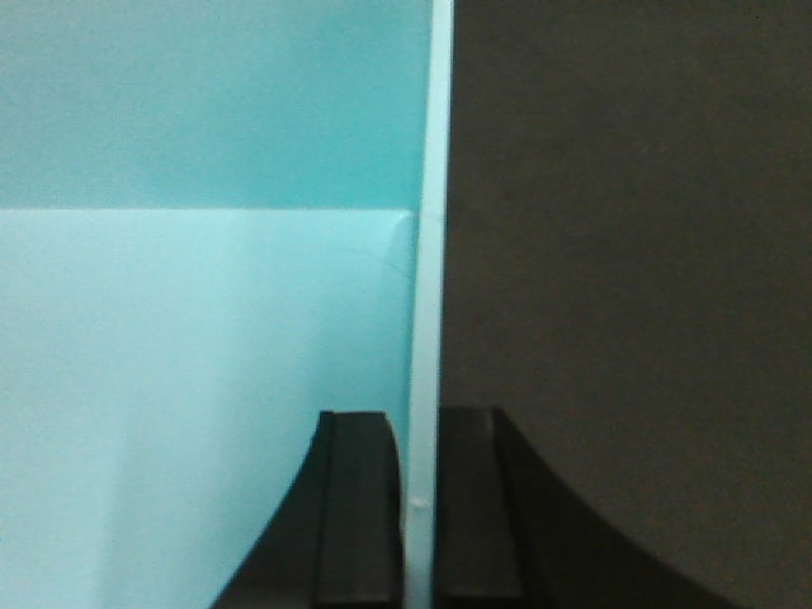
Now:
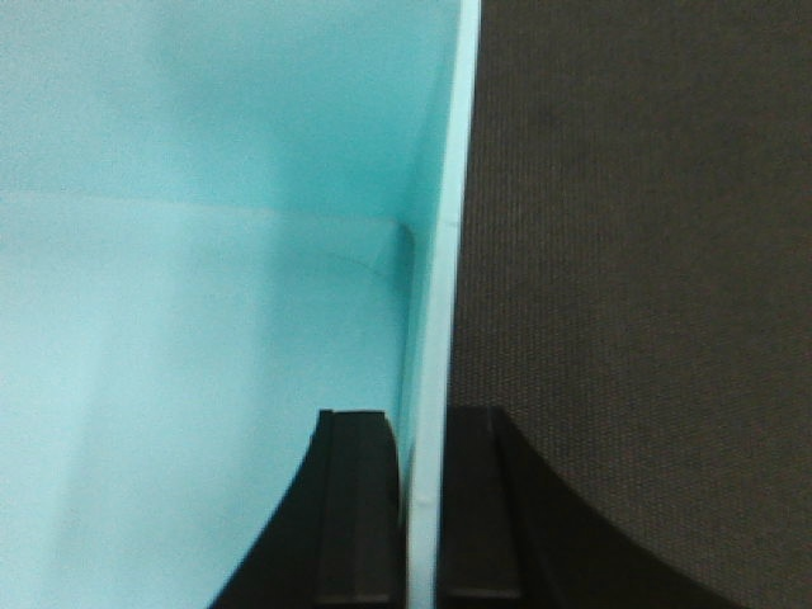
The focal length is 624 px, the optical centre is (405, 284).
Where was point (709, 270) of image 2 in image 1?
[564, 375]
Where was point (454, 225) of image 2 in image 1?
moved
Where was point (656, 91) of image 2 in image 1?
[534, 286]
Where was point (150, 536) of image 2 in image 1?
hidden
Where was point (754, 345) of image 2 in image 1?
[588, 412]
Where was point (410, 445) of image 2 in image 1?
moved
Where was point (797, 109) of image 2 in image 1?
[608, 290]
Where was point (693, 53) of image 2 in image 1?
[553, 265]
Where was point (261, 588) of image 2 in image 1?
on the gripper
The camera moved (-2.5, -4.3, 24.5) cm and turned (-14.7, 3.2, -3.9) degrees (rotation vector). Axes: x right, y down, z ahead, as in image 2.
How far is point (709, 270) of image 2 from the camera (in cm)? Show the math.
In image 1: (564, 375)
Lens distortion: small
Corrected for the turn = (564, 375) rotated by (14.7, -3.2, 3.9) degrees = (525, 223)
Disparity in x = 525 - 709 = -184 px
Pixels from centre = 525 - 405 = 120 px
Depth = (focal length * move right - pixels from centre * move ahead) / disparity = (624 * (-2.5) - 120 * 24.5) / (-184) = (-1560 - 2940) / (-184) = -4500 / (-184) = 24.5 cm
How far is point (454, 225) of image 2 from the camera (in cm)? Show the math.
In image 1: it moved, so can't triangulate
Depth by eye ~ 10.7 cm
